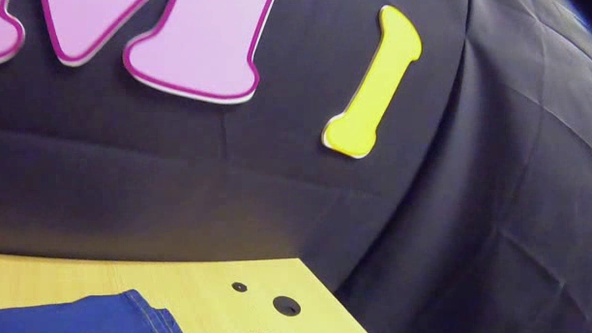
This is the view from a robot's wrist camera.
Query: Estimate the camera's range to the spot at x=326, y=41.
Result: approx. 398mm
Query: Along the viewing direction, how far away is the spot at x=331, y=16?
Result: approx. 388mm
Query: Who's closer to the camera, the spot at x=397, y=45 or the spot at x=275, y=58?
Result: the spot at x=275, y=58
